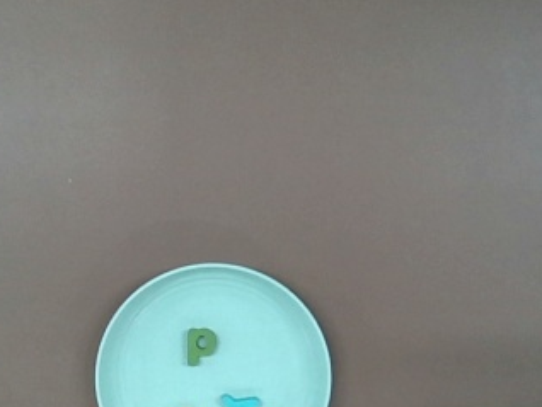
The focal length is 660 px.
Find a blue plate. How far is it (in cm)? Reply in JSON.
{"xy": [212, 351], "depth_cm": 57.1}
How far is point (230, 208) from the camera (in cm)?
56.6
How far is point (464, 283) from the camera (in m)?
0.568
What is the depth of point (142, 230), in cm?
57.0
